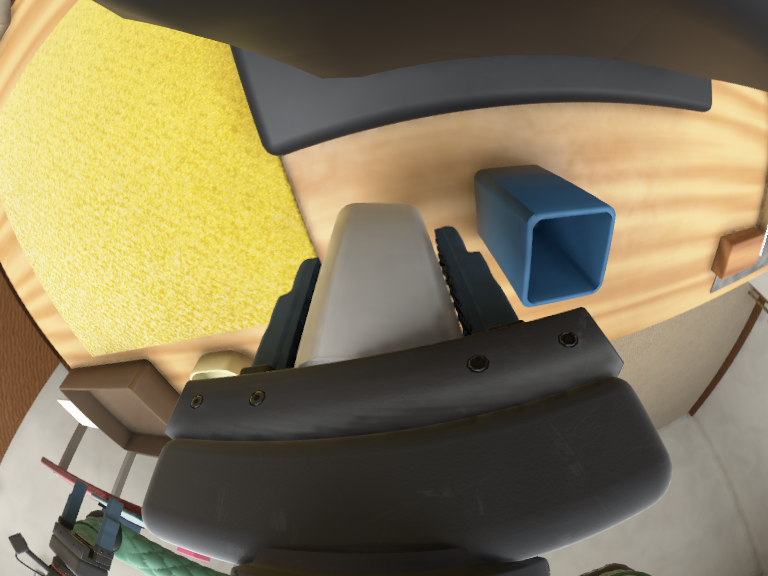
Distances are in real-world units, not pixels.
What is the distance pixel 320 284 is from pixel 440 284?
0.134 ft

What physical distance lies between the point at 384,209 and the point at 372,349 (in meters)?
0.10

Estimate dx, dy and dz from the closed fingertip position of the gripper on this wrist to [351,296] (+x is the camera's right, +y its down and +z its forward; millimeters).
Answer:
(-8, 17, -61)

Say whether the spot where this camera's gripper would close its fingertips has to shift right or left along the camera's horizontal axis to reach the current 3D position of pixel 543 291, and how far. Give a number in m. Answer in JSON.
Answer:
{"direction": "right", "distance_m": 0.100}

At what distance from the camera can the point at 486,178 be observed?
0.20 metres

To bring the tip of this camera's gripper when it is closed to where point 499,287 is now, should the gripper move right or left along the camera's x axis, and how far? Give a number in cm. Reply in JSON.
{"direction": "right", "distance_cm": 4.0}

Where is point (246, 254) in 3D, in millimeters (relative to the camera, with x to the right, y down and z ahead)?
(-120, -29, 247)

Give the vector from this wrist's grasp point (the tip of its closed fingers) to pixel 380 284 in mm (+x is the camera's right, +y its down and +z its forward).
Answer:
(1, 13, -55)

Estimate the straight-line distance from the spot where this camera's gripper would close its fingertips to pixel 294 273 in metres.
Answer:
0.13

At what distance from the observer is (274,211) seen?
22.6 centimetres

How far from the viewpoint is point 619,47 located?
0.06m

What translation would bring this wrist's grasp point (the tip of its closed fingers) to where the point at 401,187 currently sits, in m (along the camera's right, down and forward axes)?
(0.015, -0.063, 0.072)

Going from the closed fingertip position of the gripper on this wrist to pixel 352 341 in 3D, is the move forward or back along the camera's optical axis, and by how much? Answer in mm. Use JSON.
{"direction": "back", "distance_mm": 77}

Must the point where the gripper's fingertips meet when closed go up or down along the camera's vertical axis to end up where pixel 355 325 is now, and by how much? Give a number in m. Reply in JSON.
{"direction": "down", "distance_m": 0.024}

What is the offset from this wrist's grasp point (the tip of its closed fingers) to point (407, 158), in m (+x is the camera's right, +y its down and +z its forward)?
(0.019, -0.082, 0.059)

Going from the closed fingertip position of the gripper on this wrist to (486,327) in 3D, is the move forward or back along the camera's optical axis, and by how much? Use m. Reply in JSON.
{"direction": "back", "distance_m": 0.070}

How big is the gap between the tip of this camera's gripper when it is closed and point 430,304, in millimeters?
67

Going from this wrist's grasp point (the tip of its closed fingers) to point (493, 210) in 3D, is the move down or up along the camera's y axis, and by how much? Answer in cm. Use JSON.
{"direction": "up", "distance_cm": 3.6}

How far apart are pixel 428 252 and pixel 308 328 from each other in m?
0.06

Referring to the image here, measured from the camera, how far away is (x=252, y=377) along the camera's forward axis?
7.1 cm
